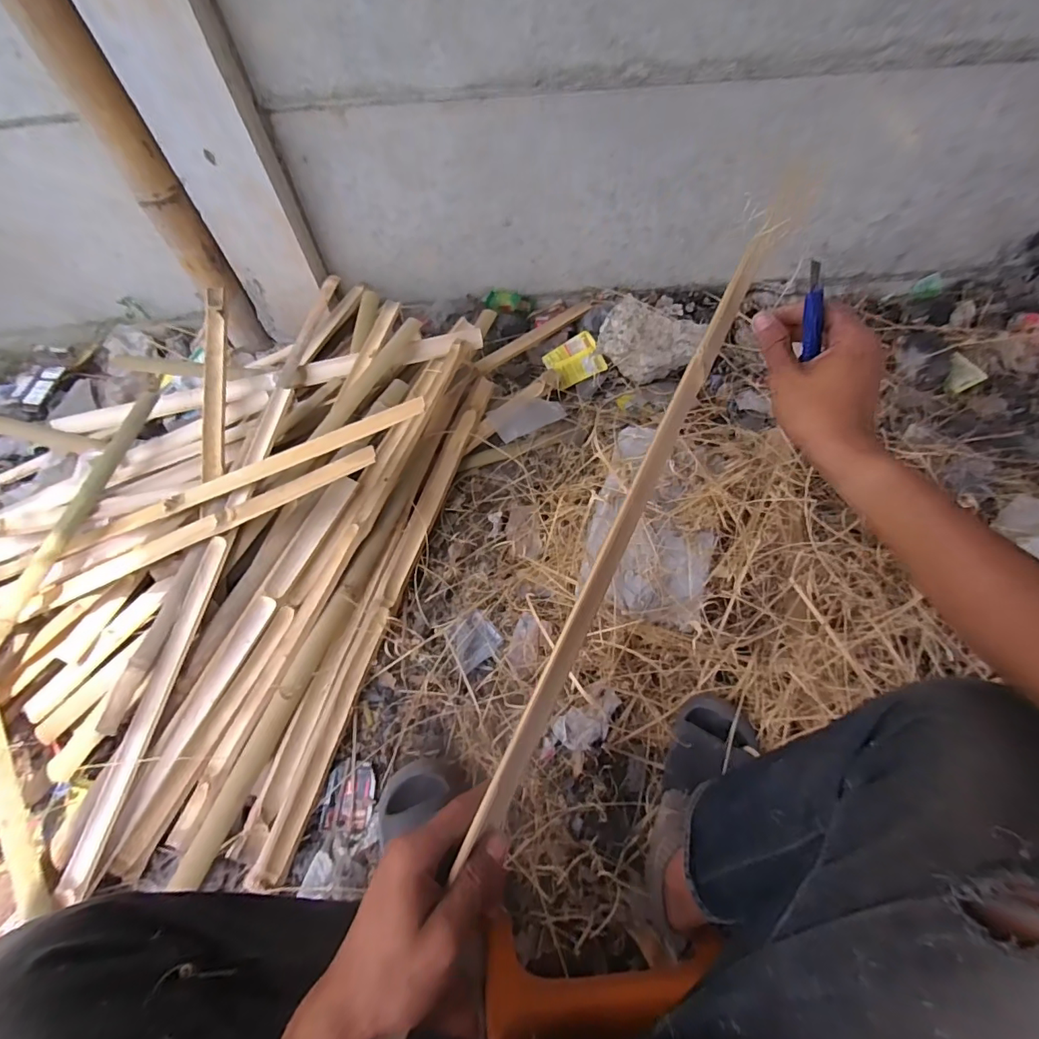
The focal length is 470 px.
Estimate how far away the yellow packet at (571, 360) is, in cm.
108.7
